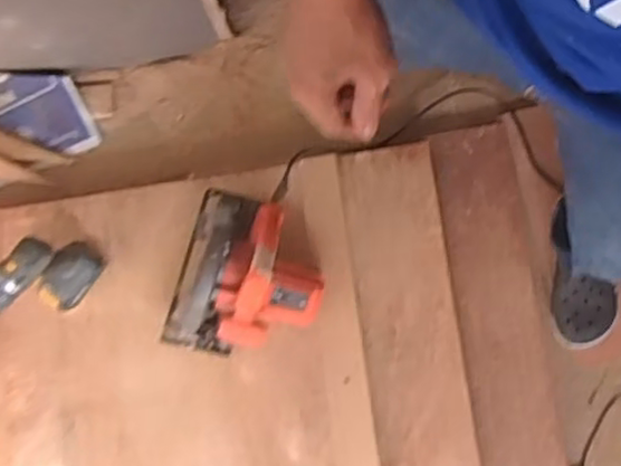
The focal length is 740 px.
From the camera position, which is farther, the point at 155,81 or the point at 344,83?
the point at 155,81

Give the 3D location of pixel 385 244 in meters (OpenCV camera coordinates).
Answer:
(0.142, 0.019, 1.377)

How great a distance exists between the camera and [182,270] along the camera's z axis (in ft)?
4.55

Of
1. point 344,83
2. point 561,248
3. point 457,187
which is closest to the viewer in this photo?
point 344,83

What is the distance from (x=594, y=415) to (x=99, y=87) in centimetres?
114.2

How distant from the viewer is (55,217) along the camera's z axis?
144.2cm

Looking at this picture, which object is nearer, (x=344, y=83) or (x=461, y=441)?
(x=344, y=83)

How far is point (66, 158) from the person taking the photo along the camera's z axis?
1.53 m

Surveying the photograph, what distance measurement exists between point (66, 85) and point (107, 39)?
0.16 meters

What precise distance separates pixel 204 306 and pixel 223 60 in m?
0.53

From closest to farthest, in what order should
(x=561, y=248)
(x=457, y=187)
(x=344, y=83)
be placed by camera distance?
(x=344, y=83) → (x=561, y=248) → (x=457, y=187)

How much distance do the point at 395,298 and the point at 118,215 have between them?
0.53 metres

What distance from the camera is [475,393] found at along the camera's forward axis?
1347 millimetres

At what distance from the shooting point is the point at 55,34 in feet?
4.55

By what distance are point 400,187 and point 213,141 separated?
399 millimetres

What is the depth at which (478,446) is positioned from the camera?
4.386 ft

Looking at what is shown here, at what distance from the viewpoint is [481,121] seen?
1.47 metres

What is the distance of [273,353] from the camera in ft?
4.50

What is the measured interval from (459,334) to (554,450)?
269 millimetres

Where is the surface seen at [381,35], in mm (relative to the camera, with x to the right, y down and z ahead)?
(46, -129, 474)

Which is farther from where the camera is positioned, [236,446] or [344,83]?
[236,446]

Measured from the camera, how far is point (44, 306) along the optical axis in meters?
1.41

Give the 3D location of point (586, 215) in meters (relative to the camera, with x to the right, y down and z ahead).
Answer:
(0.311, -0.019, 0.805)
